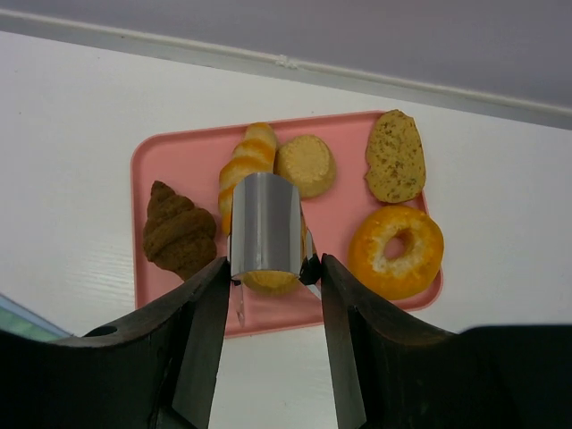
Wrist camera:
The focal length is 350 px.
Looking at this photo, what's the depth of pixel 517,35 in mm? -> ~349 mm
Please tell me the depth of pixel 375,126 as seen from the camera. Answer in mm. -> ~393 mm
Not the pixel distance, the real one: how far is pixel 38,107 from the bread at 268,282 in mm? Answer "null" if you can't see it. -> ~331 mm
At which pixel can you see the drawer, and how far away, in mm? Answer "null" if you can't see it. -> null
